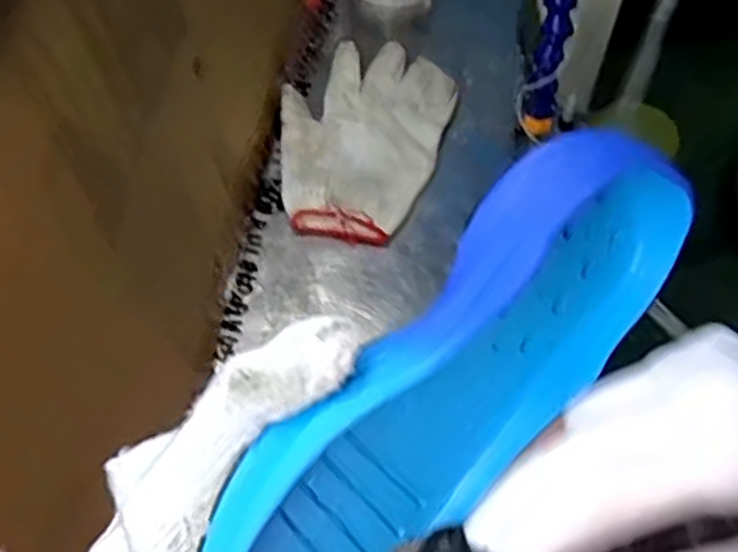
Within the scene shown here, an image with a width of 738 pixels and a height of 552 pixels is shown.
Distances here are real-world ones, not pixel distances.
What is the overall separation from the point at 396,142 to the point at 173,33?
0.754 feet

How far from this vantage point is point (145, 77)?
436mm

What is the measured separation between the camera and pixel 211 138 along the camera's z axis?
0.554 metres

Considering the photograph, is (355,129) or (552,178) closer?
(552,178)

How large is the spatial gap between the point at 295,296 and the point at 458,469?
305 mm

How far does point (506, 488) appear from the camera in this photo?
0.898ft

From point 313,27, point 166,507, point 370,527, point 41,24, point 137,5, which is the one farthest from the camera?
point 313,27

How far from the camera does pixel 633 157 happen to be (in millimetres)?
299

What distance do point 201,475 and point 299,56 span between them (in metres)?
0.524

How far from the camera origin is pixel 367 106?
673 millimetres

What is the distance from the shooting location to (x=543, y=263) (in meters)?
0.305

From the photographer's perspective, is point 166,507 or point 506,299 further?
point 506,299

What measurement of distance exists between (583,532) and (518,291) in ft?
0.310

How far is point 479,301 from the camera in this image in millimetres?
297

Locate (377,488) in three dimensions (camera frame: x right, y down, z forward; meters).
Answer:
(0.003, 0.076, 0.292)

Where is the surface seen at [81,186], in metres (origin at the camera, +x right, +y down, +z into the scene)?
(-0.133, -0.041, 0.376)

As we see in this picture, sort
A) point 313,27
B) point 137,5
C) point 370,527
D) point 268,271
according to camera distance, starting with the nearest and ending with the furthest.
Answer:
1. point 370,527
2. point 137,5
3. point 268,271
4. point 313,27

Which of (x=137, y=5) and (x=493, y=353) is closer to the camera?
(x=493, y=353)

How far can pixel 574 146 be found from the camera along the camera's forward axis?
11.85 inches

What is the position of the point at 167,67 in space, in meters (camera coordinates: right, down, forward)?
(-0.114, -0.119, 0.465)

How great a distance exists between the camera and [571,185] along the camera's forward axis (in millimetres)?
301

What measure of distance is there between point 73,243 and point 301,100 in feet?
1.072

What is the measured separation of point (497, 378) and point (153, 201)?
0.235 meters
